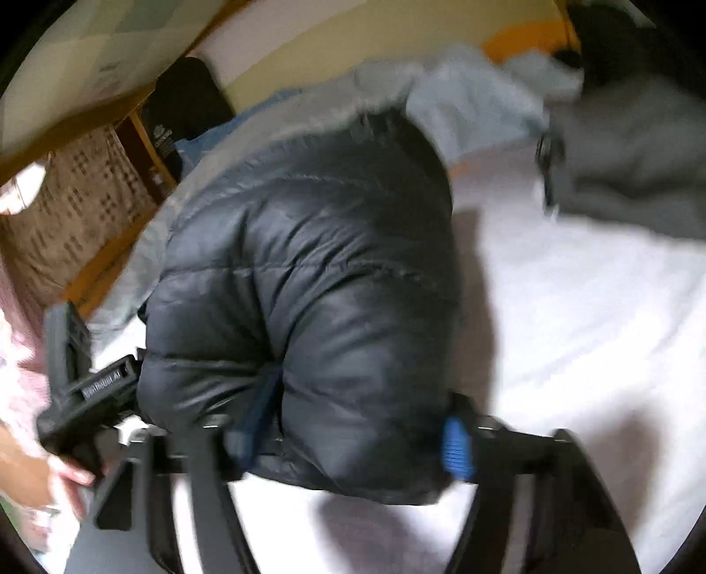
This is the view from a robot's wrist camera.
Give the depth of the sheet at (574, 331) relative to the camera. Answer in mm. 106
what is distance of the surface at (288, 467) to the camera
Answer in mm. 89
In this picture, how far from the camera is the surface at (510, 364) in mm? 115
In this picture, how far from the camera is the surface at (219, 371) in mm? 97
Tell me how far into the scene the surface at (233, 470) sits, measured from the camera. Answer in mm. 61
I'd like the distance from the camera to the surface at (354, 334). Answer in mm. 82
